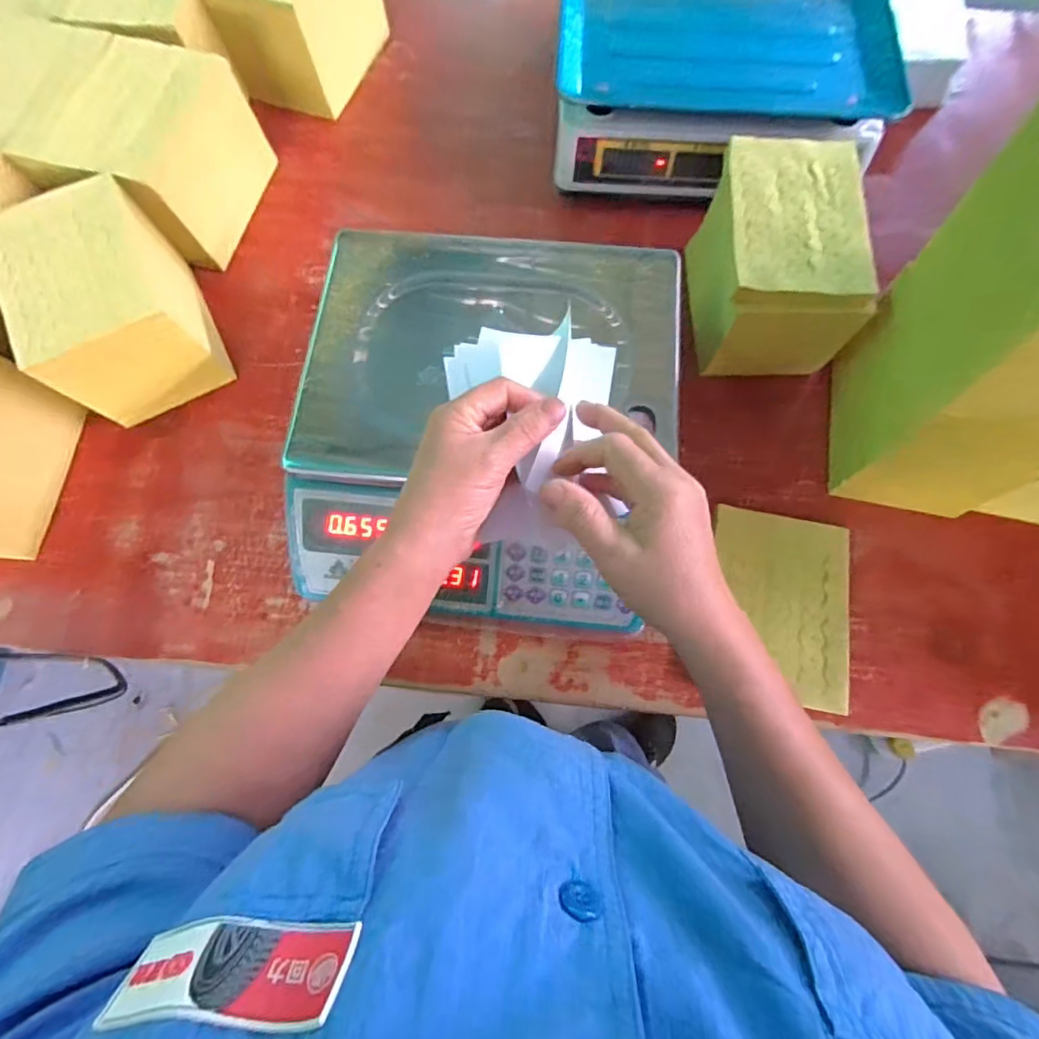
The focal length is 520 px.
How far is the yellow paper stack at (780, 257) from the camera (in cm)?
48.0
